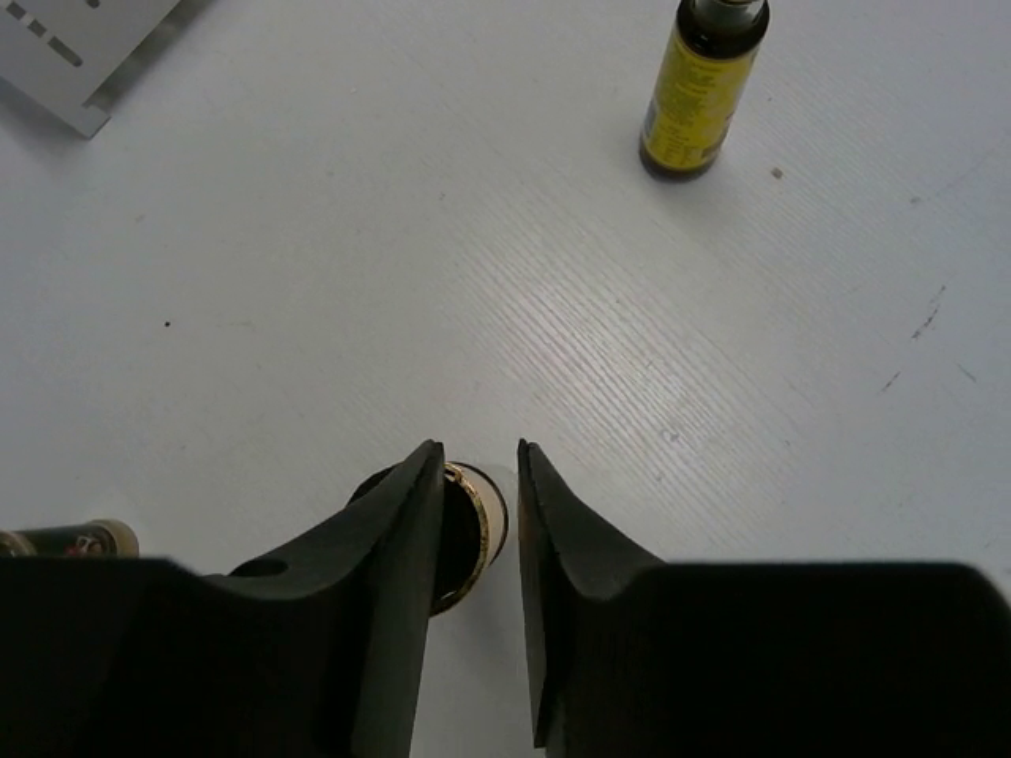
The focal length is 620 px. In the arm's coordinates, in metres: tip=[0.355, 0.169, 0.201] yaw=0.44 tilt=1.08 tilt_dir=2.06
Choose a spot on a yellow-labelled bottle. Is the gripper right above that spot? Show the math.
Yellow-labelled bottle: pixel (717, 35)
Going straight down, the gripper lands at: (525, 484)
Error right in the image ≈ 0.082 m
Error up in the image ≈ 0.169 m
Image right, in the arm's axes = (cos(yaw), sin(yaw)) = (cos(0.44), sin(0.44)) = (0.905, 0.426)
Image up, in the arm's axes = (-sin(yaw), cos(yaw)) = (-0.426, 0.905)
Move = error right × image right + error up × image up = 0.082 × (0.905, 0.426) + 0.169 × (-0.426, 0.905) = (0.002, 0.188) m
New position = tip + move = (0.355, 0.169) + (0.002, 0.188) = (0.357, 0.357) m
Distance to move = √(0.002² + 0.188²) = 0.188 m
Lined up (within 0.02 m)? 0.188 ≥ 0.02, so no
